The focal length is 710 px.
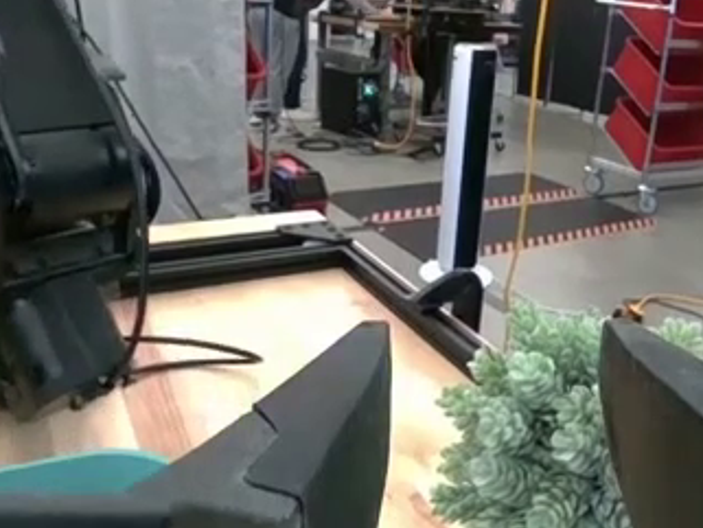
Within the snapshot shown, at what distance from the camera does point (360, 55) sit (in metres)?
4.994

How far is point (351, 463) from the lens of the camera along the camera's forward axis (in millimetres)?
83

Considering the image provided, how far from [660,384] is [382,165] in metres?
4.494

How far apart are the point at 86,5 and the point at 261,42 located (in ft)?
2.472

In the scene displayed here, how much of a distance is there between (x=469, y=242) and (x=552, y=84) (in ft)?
8.060

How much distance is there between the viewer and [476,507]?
28.2 centimetres

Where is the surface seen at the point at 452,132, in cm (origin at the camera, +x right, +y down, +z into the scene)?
(39.0, -50.3, 267.3)

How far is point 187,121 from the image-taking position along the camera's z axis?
227.0 cm

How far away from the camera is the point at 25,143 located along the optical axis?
1.098 feet

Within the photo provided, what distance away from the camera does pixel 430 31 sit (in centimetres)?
482.9

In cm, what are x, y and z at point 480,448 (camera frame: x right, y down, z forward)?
(5.2, 7.3, 28.0)

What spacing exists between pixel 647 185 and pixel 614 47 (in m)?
0.933

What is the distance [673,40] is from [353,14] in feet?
7.180

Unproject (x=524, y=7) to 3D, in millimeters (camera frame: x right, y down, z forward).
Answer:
(1235, -1824, 4870)

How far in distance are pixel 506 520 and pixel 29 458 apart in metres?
0.286

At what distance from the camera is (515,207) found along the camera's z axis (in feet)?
12.178

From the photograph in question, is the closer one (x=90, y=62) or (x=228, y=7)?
(x=90, y=62)

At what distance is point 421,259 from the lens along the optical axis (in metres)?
3.067

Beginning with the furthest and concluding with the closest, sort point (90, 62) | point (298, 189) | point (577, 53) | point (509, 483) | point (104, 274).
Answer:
point (577, 53) → point (298, 189) → point (104, 274) → point (90, 62) → point (509, 483)

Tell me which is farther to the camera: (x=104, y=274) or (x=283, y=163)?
(x=283, y=163)

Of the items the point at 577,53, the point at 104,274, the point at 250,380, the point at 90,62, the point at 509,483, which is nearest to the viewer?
the point at 509,483

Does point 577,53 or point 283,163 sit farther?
point 577,53

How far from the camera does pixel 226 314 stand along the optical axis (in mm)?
603
